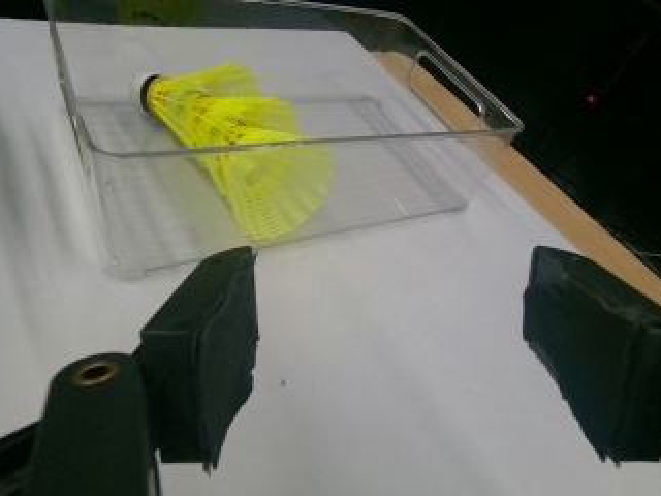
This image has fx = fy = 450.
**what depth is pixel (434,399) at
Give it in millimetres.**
227 millimetres.

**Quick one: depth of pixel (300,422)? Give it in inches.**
7.9 inches.

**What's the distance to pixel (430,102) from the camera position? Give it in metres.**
0.443 metres.

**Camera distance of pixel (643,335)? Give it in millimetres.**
62 millimetres.

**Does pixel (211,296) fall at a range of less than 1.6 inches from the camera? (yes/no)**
No.

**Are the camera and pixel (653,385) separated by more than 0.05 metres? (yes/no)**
Yes.

